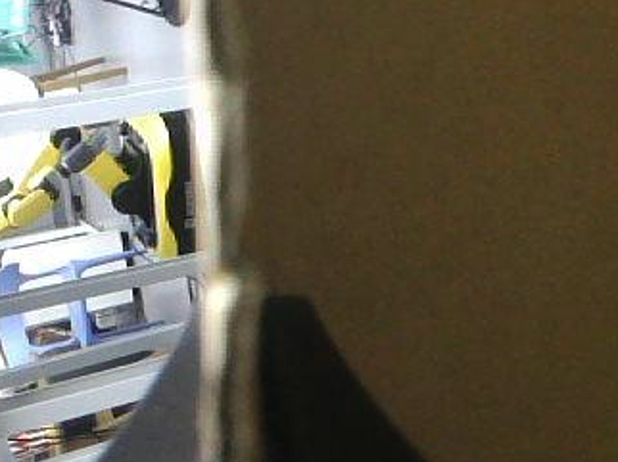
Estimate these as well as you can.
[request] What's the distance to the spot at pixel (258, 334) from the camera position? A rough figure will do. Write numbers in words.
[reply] Eleven centimetres
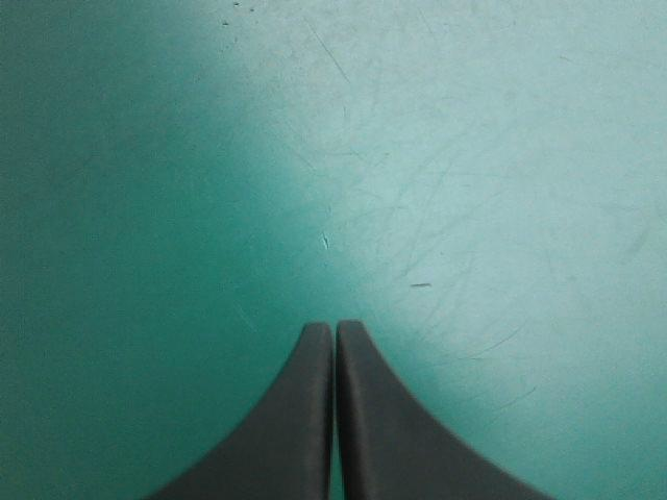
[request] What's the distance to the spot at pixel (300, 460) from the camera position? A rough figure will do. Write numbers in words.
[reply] Seven centimetres
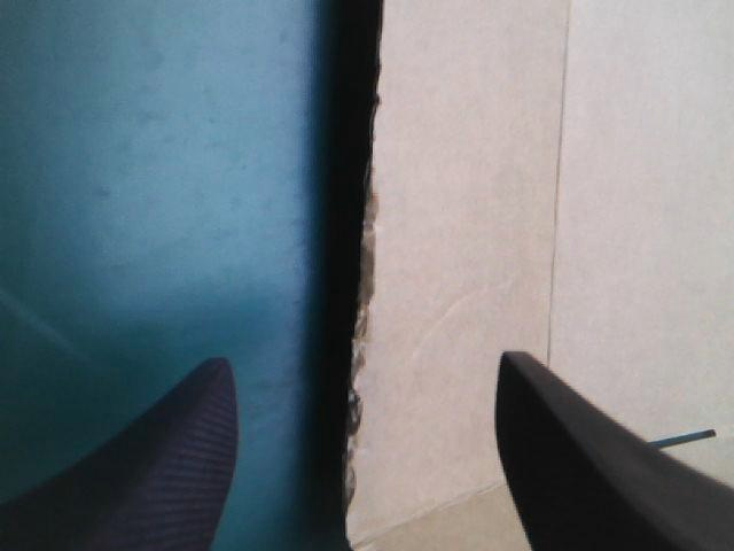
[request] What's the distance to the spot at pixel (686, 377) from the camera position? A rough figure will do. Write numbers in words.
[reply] Twenty-eight centimetres
